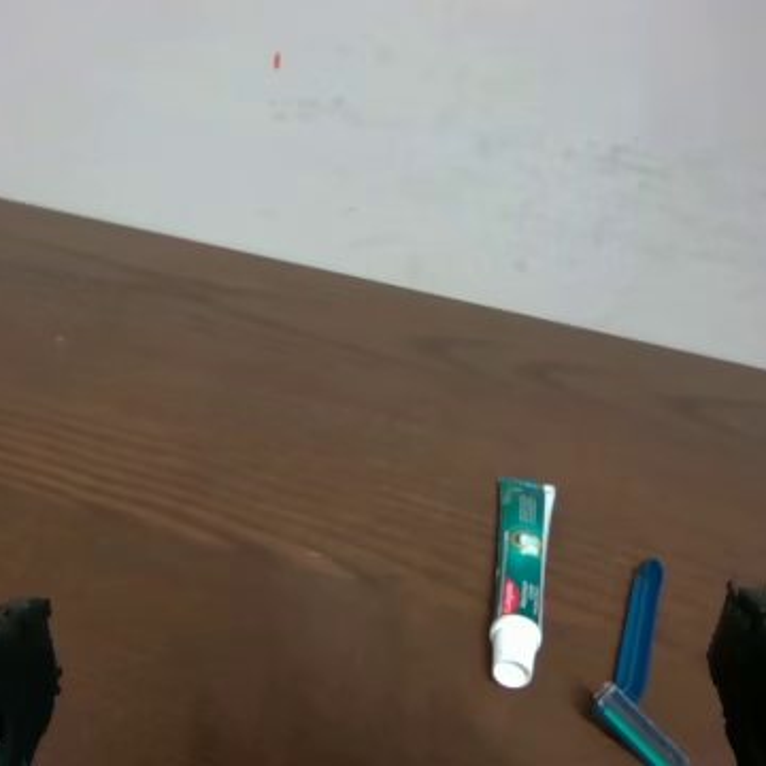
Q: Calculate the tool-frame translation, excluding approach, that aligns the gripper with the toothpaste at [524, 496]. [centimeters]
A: 8.2 cm right, then 14.5 cm down
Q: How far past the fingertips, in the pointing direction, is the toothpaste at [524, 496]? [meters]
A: 0.237 m
